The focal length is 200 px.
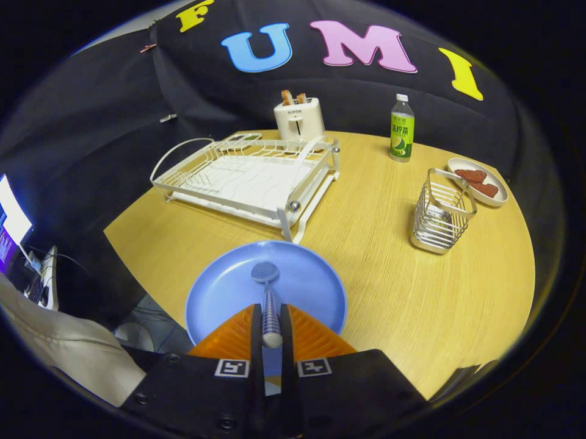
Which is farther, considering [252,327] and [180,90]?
[180,90]

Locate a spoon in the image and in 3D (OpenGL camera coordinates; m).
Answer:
[265, 275], at (-0.036, -0.086, -0.259)

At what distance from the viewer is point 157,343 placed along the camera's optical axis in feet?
2.480

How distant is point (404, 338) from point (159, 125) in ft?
4.201

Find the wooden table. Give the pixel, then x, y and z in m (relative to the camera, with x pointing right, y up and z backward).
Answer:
(384,280), at (0.131, -0.097, -0.250)

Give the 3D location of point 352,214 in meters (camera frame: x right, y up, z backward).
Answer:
(0.109, 0.010, -0.355)

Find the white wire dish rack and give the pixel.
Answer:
(249,177)

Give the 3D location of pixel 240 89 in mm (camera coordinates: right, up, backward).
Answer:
(-216, 681, -694)

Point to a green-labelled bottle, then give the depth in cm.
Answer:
(401, 128), 39.0 cm

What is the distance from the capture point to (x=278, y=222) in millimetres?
322

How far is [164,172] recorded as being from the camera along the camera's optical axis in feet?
3.002

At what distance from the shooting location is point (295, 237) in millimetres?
330

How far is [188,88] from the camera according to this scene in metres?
0.719

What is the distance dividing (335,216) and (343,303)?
19.3 cm

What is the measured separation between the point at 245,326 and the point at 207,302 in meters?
0.170

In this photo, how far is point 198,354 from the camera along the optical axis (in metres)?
0.064

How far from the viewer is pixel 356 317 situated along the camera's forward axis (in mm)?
218

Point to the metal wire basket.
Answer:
(441, 210)

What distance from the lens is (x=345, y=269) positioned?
0.903ft

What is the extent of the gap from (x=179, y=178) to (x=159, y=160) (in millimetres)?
528

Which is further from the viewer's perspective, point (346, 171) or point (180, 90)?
point (180, 90)

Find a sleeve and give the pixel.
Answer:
(60, 341)

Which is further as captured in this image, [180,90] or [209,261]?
[180,90]
